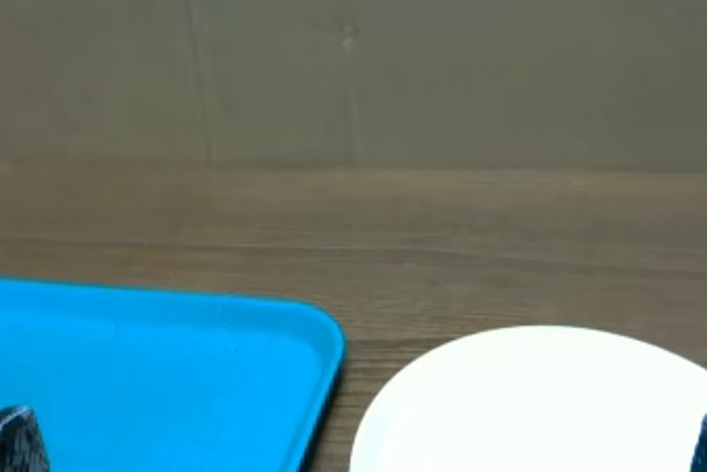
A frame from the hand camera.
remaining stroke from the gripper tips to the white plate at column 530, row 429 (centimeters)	18.1
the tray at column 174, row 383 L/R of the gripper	left
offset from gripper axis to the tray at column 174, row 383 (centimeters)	left: 11.1 / down: 18.6
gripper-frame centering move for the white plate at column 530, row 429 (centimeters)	right: 8.0 / down: 16.9
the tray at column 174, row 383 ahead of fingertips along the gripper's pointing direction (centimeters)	23.4
